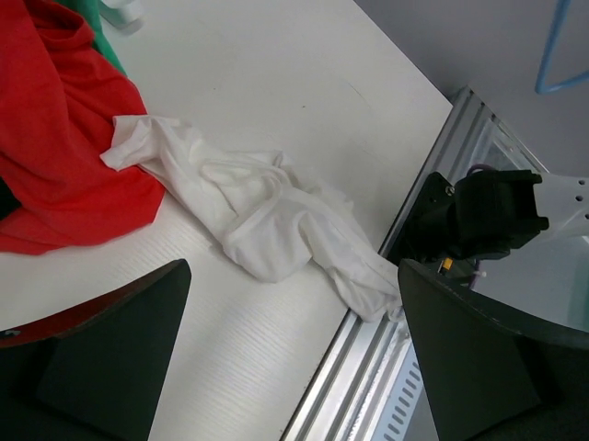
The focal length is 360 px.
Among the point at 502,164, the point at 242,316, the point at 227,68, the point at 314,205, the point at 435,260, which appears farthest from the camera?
the point at 502,164

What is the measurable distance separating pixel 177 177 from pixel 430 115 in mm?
414

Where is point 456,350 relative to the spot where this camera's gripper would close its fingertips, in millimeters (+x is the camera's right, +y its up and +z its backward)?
(45, -17, 52)

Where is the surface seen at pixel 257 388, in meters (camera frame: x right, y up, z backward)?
(-0.038, -0.154, -0.342)

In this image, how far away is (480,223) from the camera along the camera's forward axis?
357mm

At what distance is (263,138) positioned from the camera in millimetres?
411

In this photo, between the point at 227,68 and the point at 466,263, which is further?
the point at 466,263

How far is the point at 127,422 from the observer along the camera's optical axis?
98 mm

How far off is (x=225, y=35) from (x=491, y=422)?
1.485ft

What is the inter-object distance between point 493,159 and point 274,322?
18.72 inches

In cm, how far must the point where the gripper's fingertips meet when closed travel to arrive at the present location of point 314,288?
25.1

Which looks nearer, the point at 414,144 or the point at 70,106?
the point at 70,106

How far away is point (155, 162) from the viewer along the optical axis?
327mm

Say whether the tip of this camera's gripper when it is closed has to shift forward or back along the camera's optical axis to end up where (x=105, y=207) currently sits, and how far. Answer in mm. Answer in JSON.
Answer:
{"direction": "forward", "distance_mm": 144}

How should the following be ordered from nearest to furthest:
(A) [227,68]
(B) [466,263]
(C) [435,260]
(A) [227,68], (C) [435,260], (B) [466,263]

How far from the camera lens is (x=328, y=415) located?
0.365 m

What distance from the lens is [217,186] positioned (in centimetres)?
37.1

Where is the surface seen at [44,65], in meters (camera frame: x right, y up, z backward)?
(-0.189, 0.121, -0.268)

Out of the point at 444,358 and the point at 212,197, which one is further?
the point at 212,197

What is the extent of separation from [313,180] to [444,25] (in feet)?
1.261

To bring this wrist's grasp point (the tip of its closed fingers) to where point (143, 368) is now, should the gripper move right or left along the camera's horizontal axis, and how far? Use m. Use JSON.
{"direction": "left", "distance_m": 0.044}

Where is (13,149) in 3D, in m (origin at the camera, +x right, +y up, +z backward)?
(-0.198, 0.054, -0.250)

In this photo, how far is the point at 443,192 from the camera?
0.507 metres

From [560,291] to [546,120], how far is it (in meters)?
0.287

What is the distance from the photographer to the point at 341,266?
38.0 cm

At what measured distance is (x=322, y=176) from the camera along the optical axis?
1.426ft

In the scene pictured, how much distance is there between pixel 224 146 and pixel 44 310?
221 mm
